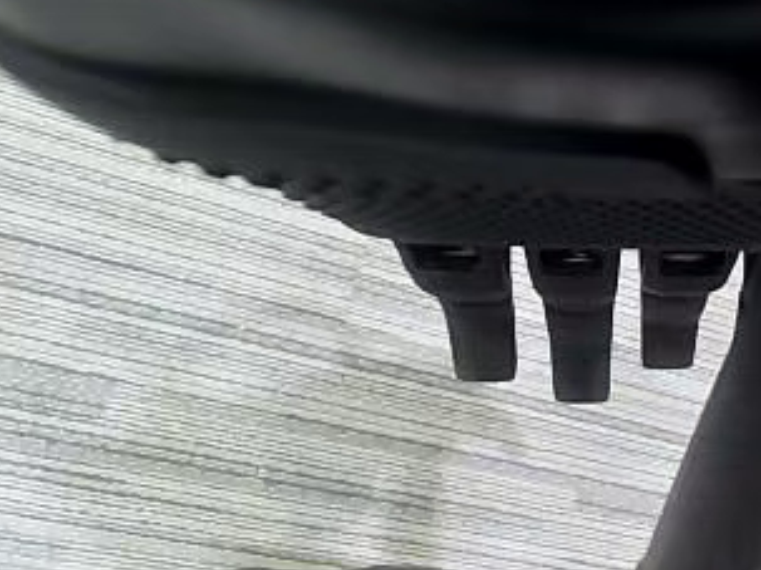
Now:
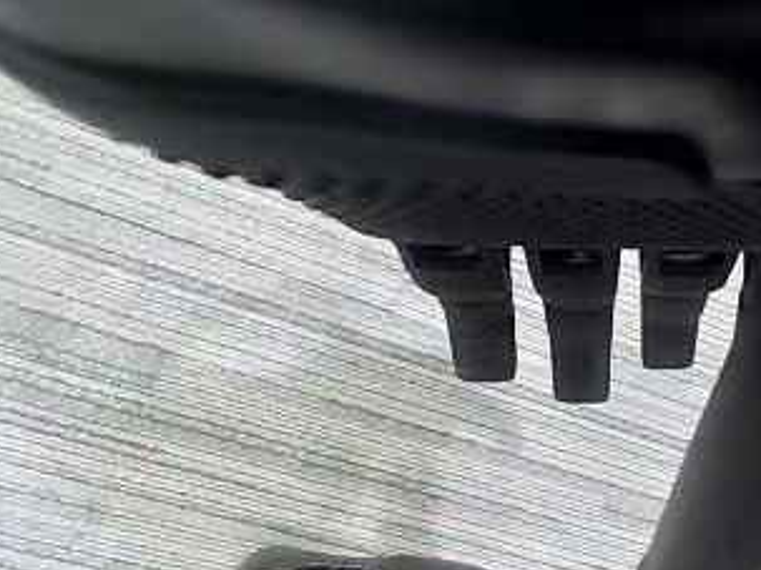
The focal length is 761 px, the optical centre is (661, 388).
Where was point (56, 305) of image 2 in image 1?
out of view
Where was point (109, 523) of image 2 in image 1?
[70, 558]
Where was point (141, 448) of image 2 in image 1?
[98, 479]
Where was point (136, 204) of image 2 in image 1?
[71, 232]
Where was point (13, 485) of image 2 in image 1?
out of view
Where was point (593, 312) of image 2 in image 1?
on the gripper
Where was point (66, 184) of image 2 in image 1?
out of view
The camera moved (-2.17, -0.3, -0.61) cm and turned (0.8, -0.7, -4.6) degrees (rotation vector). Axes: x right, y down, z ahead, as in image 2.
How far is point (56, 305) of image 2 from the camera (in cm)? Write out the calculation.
Same point in image 1: out of view, so can't triangulate
Estimated depth ~ 53.0 cm
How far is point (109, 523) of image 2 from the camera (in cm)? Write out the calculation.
Same point in image 1: (70, 558)
Lens distortion: small
With the camera's turn undone = (70, 558) rotated by (-0.8, 0.7, 4.6) degrees = (71, 520)
Shift in x = 71 - 109 = -38 px
Pixels from centre = 71 - 661 = -590 px
Depth = (focal length * move right - pixels from centre * move ahead) / shift = (761 * (-2.17) - (-590) * (-0.61)) / (-38) = (-1651.37 - 359.9) / (-38) = -2011.27 / (-38) = 52.9 cm
